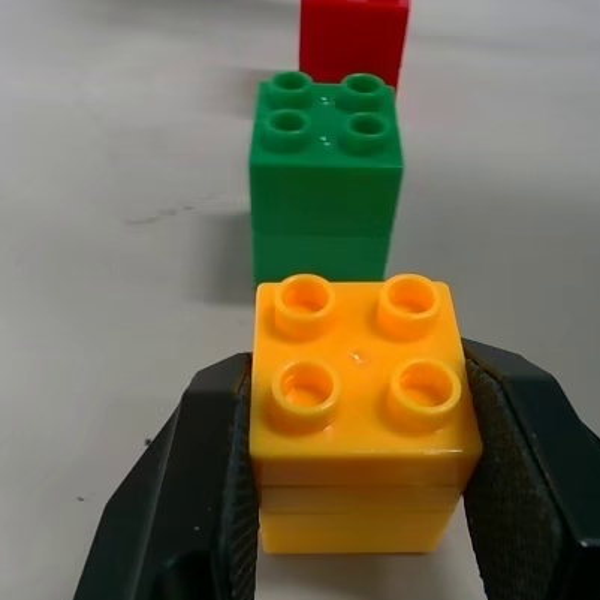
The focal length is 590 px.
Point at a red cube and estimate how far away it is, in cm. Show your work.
Pixel: (353, 17)
Opposite edges: (302, 28), (405, 32)
Apparent span = √((405 − 302)² + (32 − 28)²) = 103 px
Physical span ≈ 3.0 cm
Depth = focal length × physical span / apparent span = 590 × 3.0 / 103 = 17.2 cm
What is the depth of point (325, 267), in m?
0.14
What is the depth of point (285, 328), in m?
0.09
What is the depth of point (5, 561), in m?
0.10
